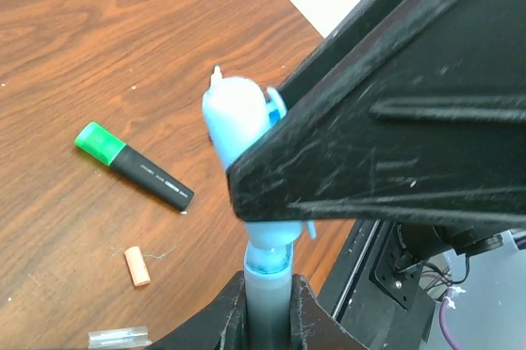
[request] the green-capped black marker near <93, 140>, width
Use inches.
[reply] ~0.9 in.
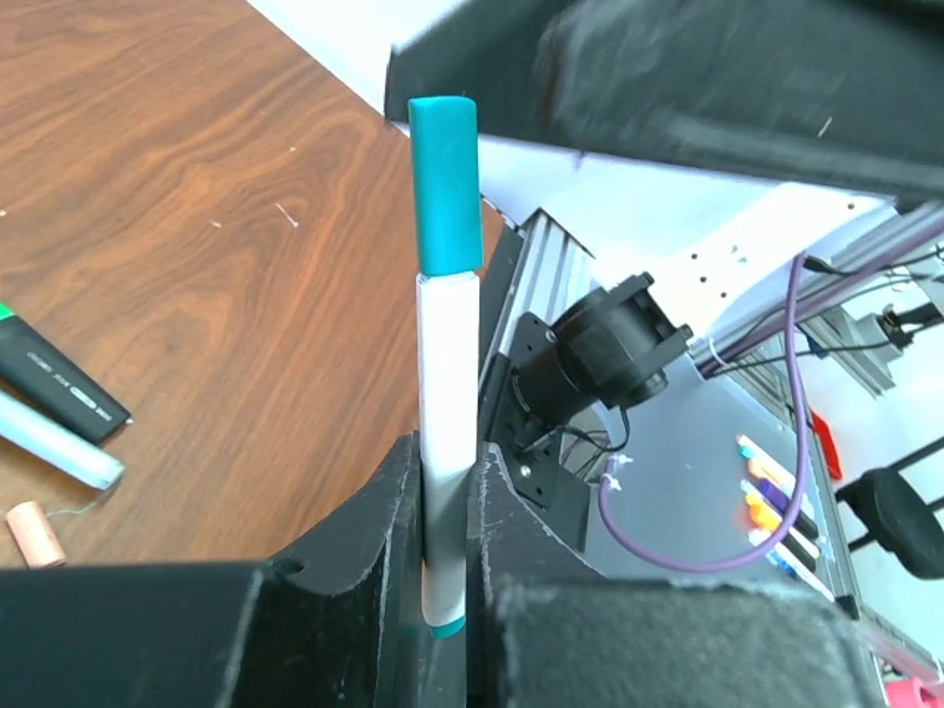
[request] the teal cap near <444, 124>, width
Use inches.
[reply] ~0.4 in.
